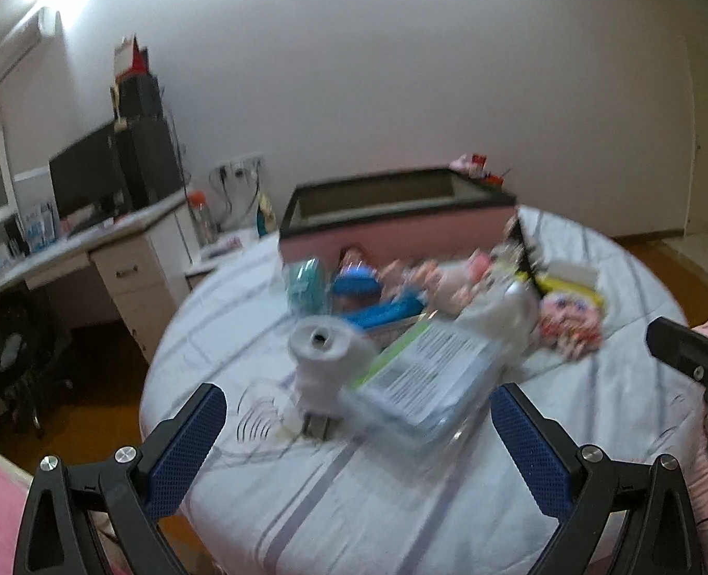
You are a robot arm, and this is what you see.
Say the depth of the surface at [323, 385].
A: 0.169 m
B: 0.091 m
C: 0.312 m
A
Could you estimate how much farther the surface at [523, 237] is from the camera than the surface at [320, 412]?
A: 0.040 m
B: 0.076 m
B
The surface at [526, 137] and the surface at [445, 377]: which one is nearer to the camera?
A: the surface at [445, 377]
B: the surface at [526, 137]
A
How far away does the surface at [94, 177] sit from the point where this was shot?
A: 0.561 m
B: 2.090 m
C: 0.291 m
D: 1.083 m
D
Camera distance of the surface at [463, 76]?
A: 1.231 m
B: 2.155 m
A
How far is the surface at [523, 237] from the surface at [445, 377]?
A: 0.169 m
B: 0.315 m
A
